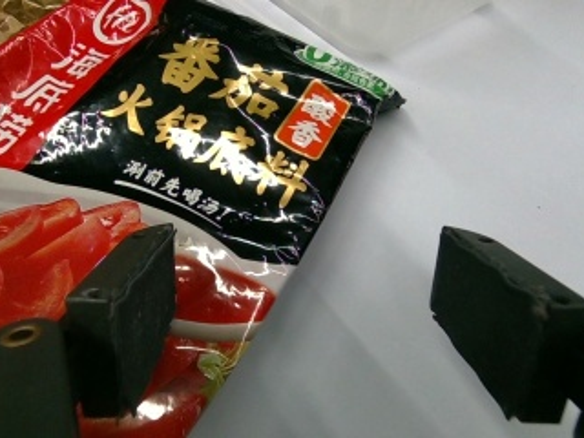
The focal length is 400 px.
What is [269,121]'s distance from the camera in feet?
0.453

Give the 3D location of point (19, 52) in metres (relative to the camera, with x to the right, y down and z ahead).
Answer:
(-0.104, -0.064, 0.143)

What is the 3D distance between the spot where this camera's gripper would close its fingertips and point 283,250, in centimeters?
0.7

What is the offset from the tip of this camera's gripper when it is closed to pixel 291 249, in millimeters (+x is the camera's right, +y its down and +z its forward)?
(-2, 2, 6)

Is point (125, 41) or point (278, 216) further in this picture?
point (125, 41)

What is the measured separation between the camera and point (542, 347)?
0.069 meters

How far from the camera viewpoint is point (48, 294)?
3.89 inches

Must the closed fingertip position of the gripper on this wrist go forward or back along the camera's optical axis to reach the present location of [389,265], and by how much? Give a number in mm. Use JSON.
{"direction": "forward", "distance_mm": 34}

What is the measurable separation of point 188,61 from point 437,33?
160 millimetres

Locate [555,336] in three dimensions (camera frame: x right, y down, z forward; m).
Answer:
(0.043, 0.019, 0.068)

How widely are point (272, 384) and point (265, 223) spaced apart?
0.160 feet

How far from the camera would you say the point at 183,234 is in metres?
0.117

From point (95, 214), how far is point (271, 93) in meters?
0.073

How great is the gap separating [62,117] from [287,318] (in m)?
0.106

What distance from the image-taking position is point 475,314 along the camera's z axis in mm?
85

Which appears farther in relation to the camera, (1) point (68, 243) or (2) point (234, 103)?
(2) point (234, 103)

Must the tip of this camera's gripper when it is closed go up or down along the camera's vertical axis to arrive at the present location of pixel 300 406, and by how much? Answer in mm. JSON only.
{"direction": "down", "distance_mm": 49}

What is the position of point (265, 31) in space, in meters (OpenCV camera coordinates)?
(-0.011, -0.075, 0.159)

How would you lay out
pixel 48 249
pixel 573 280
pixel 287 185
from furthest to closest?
pixel 573 280 → pixel 287 185 → pixel 48 249

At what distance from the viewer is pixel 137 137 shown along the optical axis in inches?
5.27

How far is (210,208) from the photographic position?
0.405ft

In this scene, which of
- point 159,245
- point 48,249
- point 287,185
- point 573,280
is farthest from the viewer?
point 573,280

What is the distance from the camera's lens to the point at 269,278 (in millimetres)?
112

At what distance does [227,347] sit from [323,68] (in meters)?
0.108

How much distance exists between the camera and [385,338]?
0.131m
